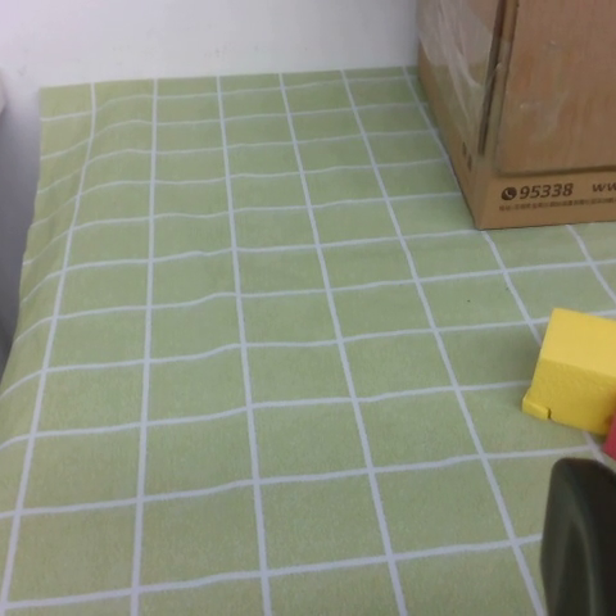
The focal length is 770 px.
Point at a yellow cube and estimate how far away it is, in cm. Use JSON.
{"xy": [580, 367], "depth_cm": 33.7}
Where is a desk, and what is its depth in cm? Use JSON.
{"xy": [220, 386], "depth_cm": 38.1}
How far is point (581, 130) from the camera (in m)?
0.423
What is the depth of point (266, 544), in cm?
31.6
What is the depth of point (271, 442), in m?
0.354
